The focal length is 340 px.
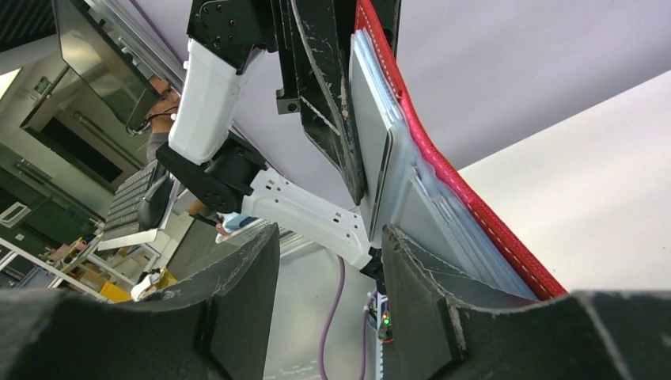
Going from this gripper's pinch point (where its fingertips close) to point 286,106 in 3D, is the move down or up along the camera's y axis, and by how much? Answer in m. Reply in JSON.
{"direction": "up", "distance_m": 0.072}

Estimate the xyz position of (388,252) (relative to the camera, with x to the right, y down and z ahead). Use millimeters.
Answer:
(20, 22, 123)

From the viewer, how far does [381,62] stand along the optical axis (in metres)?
0.128

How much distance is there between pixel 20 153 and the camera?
160.86 inches

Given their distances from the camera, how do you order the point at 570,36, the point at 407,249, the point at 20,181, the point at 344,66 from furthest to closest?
the point at 20,181 > the point at 570,36 > the point at 344,66 > the point at 407,249

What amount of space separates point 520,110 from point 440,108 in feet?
0.498

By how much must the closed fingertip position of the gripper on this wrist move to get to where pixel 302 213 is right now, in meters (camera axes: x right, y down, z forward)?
(-0.041, 0.014, 0.323)

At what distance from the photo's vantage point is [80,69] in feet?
2.291

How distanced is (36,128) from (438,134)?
5158 mm

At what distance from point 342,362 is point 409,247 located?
53.1cm

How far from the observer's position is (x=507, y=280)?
0.294 ft

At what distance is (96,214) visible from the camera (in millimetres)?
4449

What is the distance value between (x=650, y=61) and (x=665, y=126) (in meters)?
0.165

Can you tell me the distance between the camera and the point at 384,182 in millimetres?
137

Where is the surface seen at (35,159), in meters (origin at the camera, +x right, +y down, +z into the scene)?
(-3.666, -0.390, 4.162)

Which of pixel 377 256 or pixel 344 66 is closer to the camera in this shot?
pixel 344 66

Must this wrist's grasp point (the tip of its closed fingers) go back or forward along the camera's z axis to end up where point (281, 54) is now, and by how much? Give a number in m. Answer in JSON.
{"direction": "forward", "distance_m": 0.055}

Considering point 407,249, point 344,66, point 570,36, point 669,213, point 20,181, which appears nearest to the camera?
point 407,249

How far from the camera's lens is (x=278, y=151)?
80.2 centimetres

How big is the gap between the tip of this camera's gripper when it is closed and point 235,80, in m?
0.234

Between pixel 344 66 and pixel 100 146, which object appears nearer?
pixel 344 66

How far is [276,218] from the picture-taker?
477mm

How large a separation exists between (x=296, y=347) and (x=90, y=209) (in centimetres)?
489.2

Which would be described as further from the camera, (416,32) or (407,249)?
(416,32)

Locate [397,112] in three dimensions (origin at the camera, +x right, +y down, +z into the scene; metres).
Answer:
(0.021, -0.027, 0.115)

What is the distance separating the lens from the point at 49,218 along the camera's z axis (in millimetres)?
4223

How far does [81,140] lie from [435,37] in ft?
16.602
